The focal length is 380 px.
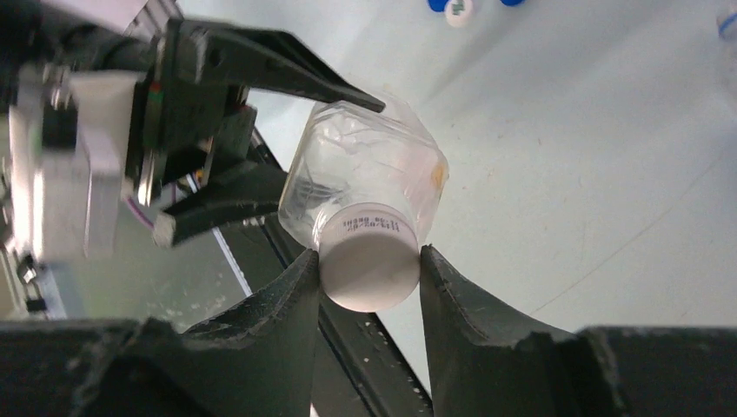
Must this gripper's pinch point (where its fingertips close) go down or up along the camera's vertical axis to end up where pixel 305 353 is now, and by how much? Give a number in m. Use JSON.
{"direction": "down", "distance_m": 0.020}

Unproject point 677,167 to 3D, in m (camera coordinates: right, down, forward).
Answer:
(0.263, -0.036, 0.318)

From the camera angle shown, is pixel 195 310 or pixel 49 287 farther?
pixel 49 287

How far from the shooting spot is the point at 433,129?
0.408 m

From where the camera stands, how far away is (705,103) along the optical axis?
31.5cm

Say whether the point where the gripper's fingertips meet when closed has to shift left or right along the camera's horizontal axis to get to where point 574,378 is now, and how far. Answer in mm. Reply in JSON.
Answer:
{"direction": "right", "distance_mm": 19}

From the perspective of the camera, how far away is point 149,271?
553mm

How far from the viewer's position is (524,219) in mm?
362

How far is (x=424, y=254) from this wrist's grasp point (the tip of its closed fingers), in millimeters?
29

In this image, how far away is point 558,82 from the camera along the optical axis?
36.3 centimetres

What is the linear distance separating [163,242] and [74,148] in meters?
0.082

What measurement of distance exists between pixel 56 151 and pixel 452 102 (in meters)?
0.354

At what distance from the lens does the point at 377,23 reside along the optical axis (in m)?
0.449

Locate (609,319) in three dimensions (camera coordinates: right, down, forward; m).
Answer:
(0.209, 0.097, 0.326)

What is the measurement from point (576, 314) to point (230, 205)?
1.014 feet

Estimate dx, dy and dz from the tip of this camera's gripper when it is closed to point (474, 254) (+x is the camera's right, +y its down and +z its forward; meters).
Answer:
(0.105, 0.028, 0.228)

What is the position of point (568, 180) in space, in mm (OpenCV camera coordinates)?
(186, -27, 351)

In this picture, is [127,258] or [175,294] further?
[127,258]

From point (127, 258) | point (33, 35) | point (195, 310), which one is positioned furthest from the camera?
point (127, 258)

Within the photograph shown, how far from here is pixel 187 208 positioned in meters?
0.197

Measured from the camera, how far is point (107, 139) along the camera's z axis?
13.6cm

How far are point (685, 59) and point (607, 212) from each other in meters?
0.148

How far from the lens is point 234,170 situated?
9.81 inches

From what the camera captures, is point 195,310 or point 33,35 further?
point 195,310

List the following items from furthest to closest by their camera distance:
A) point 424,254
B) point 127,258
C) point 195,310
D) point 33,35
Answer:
1. point 127,258
2. point 195,310
3. point 33,35
4. point 424,254

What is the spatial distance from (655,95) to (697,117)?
0.120 ft

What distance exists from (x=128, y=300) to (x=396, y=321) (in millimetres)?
431
